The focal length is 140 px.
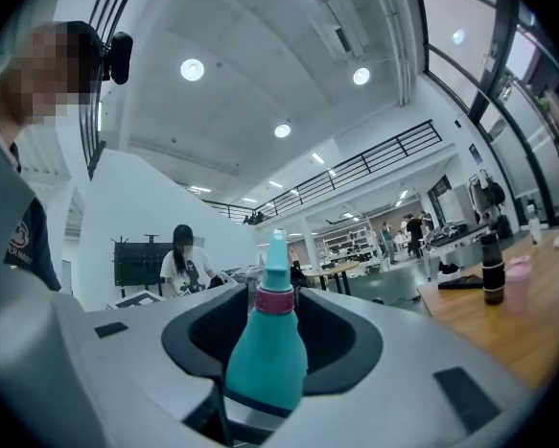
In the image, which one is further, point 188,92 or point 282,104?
point 282,104

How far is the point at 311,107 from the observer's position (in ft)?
11.588

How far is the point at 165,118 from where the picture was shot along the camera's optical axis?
2710mm

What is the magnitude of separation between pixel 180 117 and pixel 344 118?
4.991m

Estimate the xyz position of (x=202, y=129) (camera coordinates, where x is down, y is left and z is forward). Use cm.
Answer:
(-273.1, 223.3, 342.8)

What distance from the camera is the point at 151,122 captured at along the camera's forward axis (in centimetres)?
263.0

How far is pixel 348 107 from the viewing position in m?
3.548

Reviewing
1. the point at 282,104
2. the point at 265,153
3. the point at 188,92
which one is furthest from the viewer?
the point at 265,153

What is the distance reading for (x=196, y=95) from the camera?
249.4 cm

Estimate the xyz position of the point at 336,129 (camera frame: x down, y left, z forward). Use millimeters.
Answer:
(-3198, -1973, 4241)

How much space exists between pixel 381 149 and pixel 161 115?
6.218m

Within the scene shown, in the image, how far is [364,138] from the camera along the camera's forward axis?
3750 mm

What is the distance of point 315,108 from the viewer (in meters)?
3.577

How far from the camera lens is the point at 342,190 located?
3995 mm

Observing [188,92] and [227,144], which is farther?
[227,144]

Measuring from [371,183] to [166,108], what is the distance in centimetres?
590.5

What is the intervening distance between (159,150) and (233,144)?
2.471 meters
